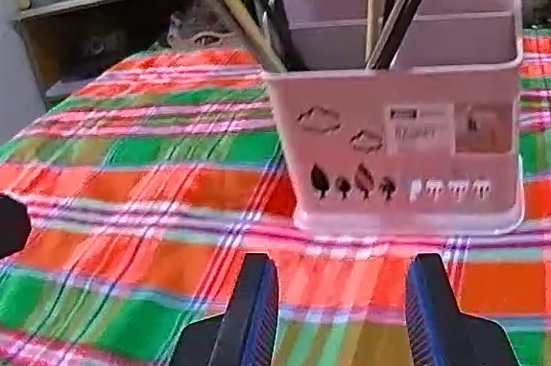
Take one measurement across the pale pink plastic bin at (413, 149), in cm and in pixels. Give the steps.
Real size ≈ 13.9 cm
Edges: (271, 104), (518, 98)
Size in the image = sqrt((518 - 271)^2 + (104 - 98)^2) = 247 px
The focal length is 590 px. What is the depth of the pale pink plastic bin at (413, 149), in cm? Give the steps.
Distance from the camera = focal length * real size / size in the image = 590 * 13.9 / 247 = 33.2 cm
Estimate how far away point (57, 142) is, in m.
0.548
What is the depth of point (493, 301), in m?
0.293
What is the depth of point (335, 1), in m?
0.395
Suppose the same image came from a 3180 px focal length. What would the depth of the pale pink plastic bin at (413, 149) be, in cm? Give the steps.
Distance from the camera = focal length * real size / size in the image = 3180 * 13.9 / 247 = 179.0 cm
